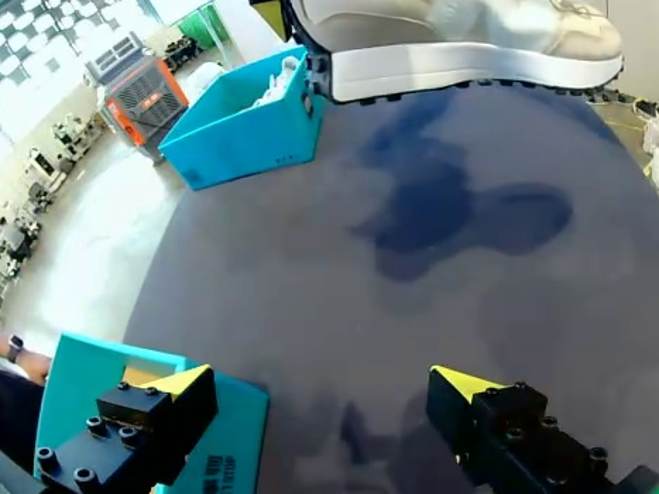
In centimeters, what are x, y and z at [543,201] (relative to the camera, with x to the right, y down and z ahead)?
(30.6, -6.8, 34.3)

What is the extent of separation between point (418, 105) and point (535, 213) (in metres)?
0.35

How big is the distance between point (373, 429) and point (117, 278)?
8.054 ft

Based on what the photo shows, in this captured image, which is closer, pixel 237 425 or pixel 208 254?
pixel 237 425

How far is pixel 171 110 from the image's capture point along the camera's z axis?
2.67 metres

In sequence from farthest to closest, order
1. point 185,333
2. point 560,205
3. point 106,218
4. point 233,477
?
point 106,218, point 185,333, point 560,205, point 233,477

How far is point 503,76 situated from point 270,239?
38.7 centimetres

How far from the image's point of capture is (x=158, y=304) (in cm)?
45.9

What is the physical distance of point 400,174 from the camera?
17.95 inches

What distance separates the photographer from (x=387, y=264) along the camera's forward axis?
0.37 meters

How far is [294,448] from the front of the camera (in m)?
0.27

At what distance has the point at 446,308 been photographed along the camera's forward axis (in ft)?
1.02

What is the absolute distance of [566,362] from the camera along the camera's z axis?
22.4 centimetres

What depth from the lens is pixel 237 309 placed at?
399mm

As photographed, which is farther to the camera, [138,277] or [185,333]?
[138,277]

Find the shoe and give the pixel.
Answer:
[455,6]

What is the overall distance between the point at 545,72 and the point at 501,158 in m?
0.31

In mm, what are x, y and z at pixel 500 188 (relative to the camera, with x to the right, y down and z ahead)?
(249, -87, 379)
